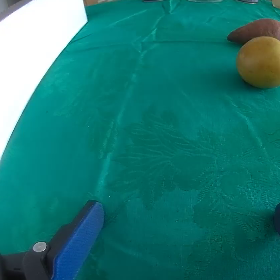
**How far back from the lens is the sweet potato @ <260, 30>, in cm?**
The z-distance from the camera to the sweet potato @ <260, 30> is 18.4 centimeters.

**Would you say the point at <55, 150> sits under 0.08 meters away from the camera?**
No.

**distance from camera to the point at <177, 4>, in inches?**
The distance from the camera to the point at <177, 4> is 13.8 inches.

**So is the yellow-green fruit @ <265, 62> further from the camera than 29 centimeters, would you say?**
No.

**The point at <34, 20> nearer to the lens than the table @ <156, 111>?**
No.

